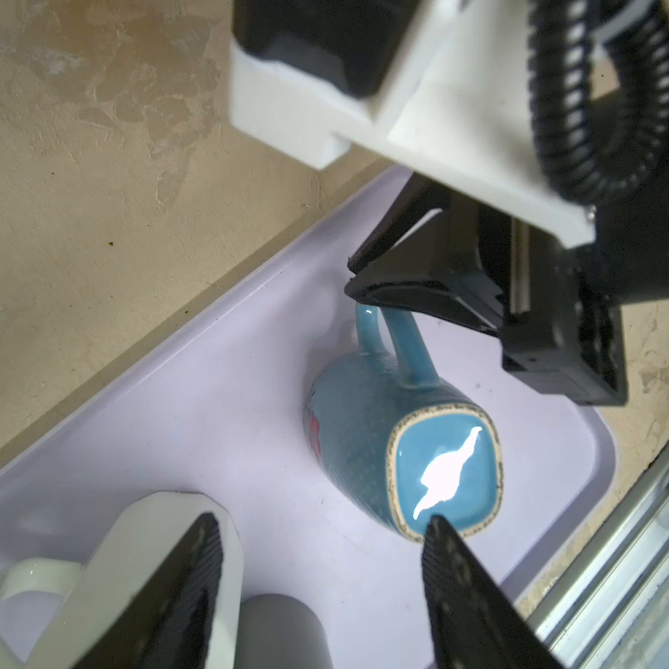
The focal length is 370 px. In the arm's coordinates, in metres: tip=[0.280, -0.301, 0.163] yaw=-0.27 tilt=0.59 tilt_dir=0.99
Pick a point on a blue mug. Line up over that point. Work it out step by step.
Blue mug: pixel (404, 442)
Spot straight below the gripper: (283, 433)
Error right in the picture ≈ 0.033 m
Error up in the picture ≈ 0.014 m, ignoring height (the point only appears below the landing spot because of the viewpoint)
Picture right, in the arm's axes = (cos(yaw), sin(yaw)) = (cos(-0.27), sin(-0.27)) = (0.964, -0.267)
Picture up, in the arm's axes = (-sin(yaw), cos(yaw)) = (0.267, 0.964)
Move = error right × picture right + error up × picture up = 0.033 × (0.964, -0.267) + 0.014 × (0.267, 0.964) = (0.036, 0.005) m
New position = tip + move = (0.280, -0.301) + (0.036, 0.005) = (0.316, -0.296) m
Distance to move = √(0.036² + 0.005²) = 0.036 m
Lined up to begin with (within 0.02 m)? 0.036 ≥ 0.02, so no
